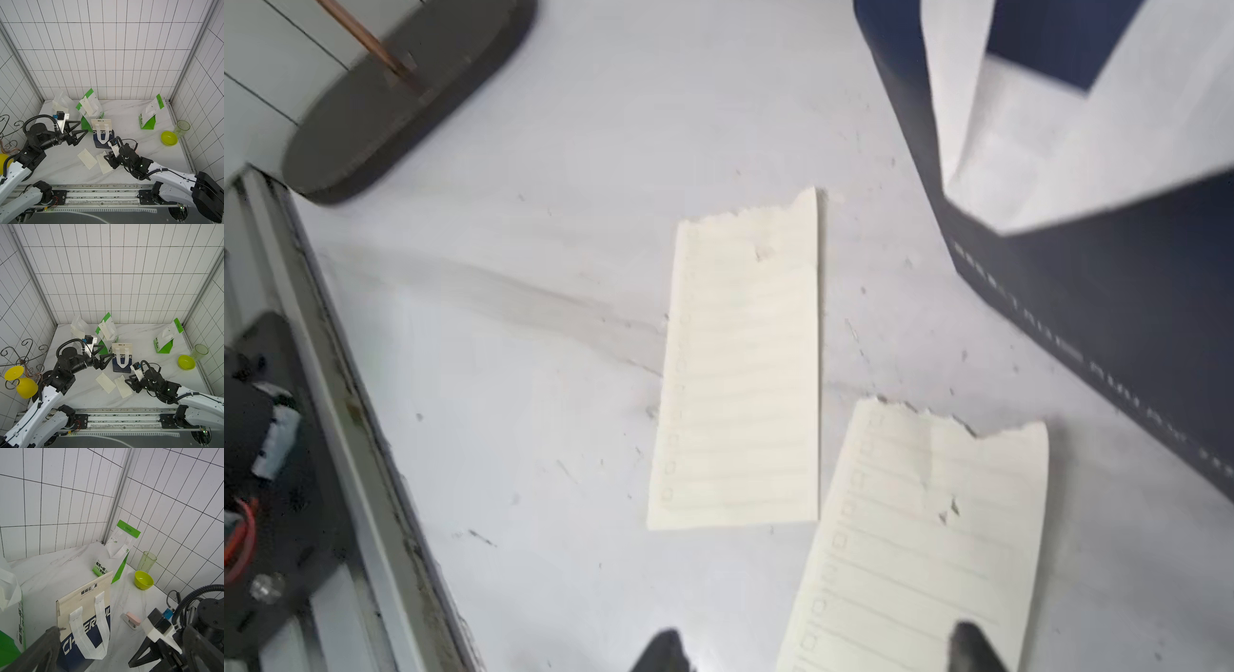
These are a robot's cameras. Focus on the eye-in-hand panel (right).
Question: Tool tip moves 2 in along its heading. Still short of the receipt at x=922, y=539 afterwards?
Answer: yes

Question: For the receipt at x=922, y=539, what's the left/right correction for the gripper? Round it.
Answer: right 3 cm

